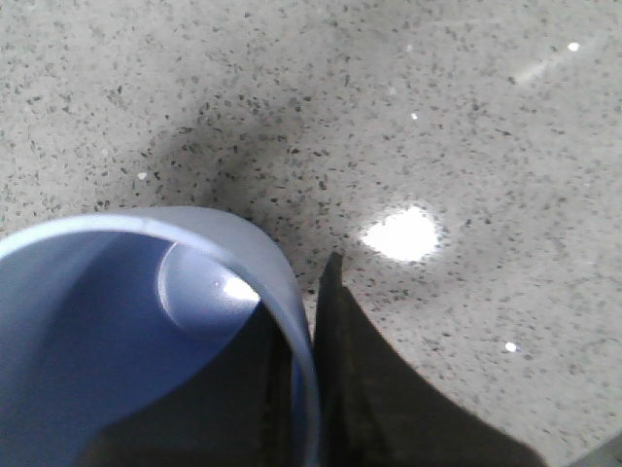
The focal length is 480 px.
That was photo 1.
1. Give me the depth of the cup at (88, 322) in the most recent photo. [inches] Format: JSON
{"answer_in": 5.5}
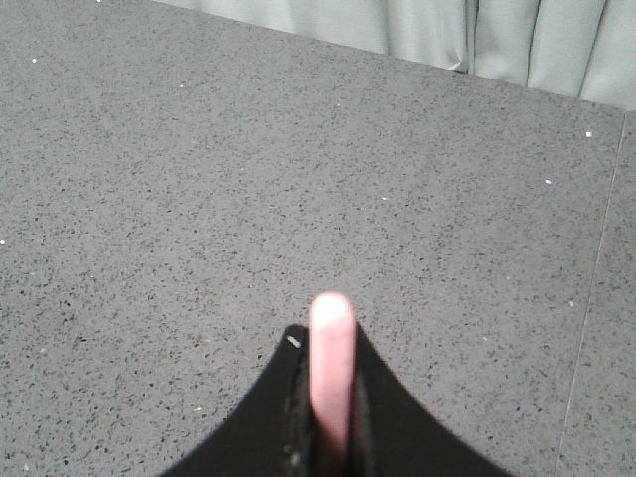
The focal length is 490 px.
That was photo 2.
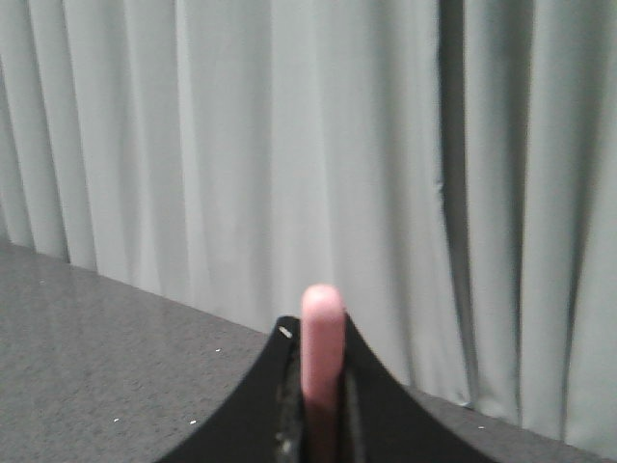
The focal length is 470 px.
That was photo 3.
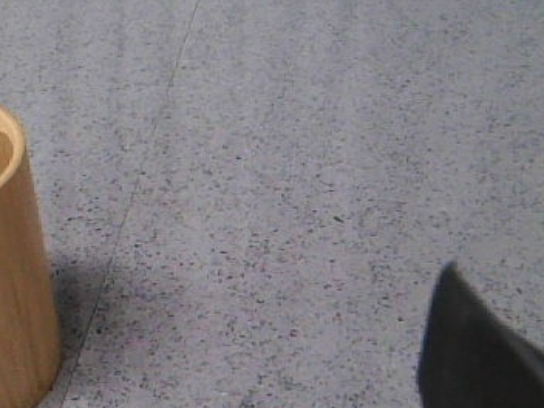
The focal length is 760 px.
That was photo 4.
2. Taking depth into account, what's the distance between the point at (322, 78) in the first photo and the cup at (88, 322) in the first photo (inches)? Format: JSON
{"answer_in": 4.9}
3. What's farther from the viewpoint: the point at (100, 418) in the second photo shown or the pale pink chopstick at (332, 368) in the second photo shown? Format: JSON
{"answer": "point at (100, 418) in the second photo shown"}
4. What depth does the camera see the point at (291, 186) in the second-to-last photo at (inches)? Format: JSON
{"answer_in": 28.6}
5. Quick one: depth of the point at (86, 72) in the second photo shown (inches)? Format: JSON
{"answer_in": 20.8}
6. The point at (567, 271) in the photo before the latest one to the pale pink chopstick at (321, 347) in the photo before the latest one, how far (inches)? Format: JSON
{"answer_in": 21.7}
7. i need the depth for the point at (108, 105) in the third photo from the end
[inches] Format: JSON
{"answer_in": 19.2}
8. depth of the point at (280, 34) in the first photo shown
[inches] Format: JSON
{"answer_in": 7.6}
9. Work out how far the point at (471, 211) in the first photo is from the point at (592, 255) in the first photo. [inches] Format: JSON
{"answer_in": 2.1}
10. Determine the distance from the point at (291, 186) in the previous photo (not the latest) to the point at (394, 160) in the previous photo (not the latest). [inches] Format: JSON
{"answer_in": 6.9}
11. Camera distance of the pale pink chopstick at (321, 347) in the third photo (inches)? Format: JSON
{"answer_in": 3.3}
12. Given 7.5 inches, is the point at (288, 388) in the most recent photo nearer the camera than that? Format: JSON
{"answer": false}
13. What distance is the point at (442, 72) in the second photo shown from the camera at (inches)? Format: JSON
{"answer_in": 19.9}
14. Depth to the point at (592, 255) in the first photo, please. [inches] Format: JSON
{"answer_in": 7.7}
